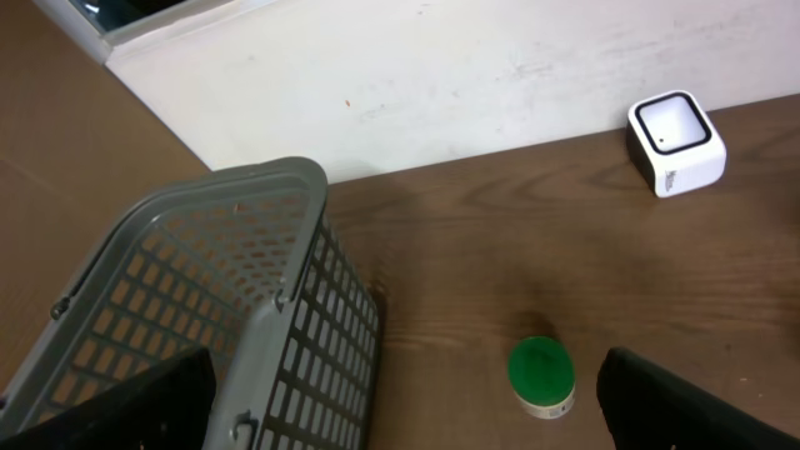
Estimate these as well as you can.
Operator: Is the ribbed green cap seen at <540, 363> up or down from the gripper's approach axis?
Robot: down
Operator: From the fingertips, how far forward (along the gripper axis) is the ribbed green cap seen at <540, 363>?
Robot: 241 millimetres
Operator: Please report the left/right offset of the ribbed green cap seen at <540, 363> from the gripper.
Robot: 141 millimetres right
